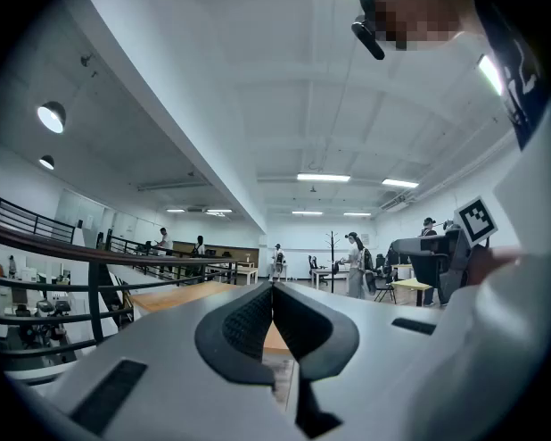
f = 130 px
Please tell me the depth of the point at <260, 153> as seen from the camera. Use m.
3.373 metres.
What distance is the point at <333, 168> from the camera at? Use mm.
3804 millimetres.
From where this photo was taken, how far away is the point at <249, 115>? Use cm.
230.6 centimetres.
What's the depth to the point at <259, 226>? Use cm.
484.2 centimetres.
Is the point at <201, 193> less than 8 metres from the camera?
Yes.
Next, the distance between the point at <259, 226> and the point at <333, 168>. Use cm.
317.0 centimetres.
